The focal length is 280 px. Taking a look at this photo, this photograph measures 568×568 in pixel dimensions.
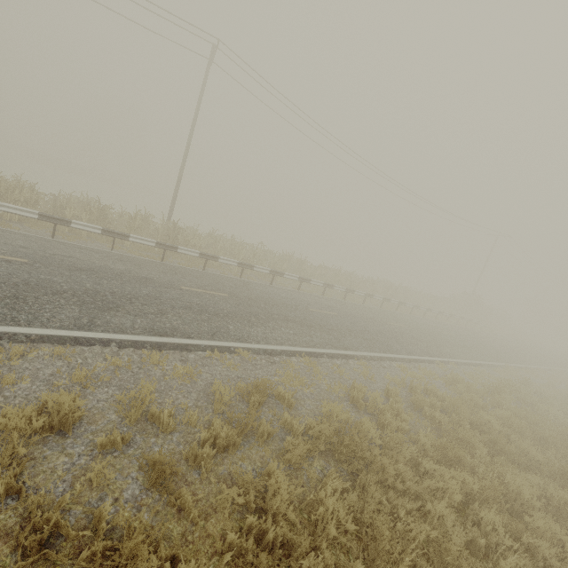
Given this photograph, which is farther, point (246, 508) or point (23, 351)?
point (23, 351)

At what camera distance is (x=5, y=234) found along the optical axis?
9242 millimetres

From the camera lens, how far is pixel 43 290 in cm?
655

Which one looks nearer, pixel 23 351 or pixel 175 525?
pixel 175 525

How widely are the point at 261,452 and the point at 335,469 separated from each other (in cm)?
118

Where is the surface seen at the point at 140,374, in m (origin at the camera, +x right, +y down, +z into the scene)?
(-2.67, 1.70, 5.30)

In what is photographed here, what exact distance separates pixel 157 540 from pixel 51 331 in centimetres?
425

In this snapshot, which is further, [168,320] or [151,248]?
[151,248]

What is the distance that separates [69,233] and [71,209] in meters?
1.07

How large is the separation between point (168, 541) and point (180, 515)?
27 cm

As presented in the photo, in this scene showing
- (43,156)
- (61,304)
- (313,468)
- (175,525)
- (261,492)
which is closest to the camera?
(175,525)

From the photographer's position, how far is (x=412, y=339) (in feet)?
47.8

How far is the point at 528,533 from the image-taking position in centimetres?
442

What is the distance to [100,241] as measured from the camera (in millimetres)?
13148

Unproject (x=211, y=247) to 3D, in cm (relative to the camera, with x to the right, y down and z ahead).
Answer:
(-424, -216, 1664)

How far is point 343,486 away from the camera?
4.21 metres

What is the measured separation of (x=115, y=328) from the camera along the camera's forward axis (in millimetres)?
6180

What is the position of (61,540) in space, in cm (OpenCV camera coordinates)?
(-215, 249, 275)

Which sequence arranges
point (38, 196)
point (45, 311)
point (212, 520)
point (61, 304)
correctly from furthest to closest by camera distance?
point (38, 196)
point (61, 304)
point (45, 311)
point (212, 520)

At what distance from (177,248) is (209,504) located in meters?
11.3

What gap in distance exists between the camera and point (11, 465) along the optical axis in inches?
124
